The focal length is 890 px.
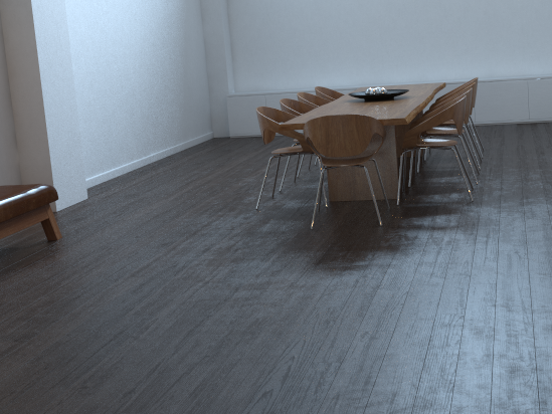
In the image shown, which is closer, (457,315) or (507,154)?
(457,315)

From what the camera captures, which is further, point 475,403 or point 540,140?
point 540,140

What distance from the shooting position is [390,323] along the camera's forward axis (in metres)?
4.35

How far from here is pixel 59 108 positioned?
327 inches

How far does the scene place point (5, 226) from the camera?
6.40 m

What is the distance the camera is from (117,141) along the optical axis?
399 inches

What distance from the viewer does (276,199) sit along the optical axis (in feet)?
25.8

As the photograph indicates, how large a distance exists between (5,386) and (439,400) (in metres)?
1.90

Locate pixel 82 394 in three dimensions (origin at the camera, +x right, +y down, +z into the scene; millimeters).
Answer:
(-797, 778, 3870)

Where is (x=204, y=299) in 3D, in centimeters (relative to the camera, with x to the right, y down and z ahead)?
(-39, 51, 505)

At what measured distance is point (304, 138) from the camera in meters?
7.24

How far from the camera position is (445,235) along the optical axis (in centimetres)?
600

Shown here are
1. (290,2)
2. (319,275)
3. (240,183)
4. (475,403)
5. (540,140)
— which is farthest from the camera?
(290,2)

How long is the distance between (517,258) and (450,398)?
2.04m

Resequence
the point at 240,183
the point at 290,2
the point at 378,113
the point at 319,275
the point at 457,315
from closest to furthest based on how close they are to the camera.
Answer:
the point at 457,315, the point at 319,275, the point at 378,113, the point at 240,183, the point at 290,2

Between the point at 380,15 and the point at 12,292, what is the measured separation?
8.23 m

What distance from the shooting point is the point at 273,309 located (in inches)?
187

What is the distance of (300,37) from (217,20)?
120 centimetres

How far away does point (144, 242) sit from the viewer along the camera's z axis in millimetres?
6639

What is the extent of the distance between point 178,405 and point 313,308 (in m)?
1.23

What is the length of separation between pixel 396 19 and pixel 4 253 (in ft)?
24.5

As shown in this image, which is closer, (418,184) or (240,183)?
(418,184)

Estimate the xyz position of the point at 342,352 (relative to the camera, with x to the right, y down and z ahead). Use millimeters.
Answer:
(300, 651, 4031)
